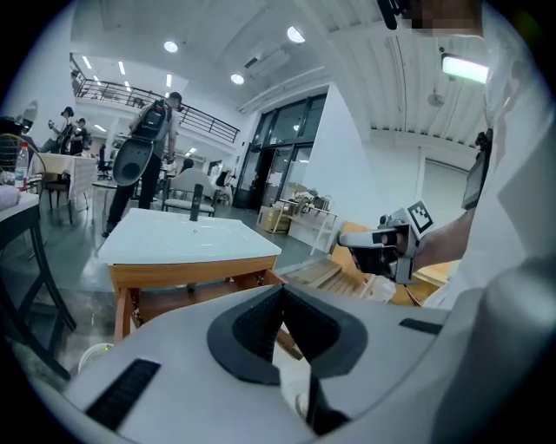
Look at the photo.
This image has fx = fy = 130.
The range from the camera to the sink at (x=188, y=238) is 0.40 m.
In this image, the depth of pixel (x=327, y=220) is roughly 2.32 m.
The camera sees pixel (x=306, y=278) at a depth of 1.49 m.
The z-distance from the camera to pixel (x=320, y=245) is 2.46 m.
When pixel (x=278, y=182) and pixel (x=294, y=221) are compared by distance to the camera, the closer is pixel (x=294, y=221).
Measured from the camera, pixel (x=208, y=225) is 0.59 m away.
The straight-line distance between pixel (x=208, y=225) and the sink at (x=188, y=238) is 0.19 m.
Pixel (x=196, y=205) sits 0.57 m from the camera.
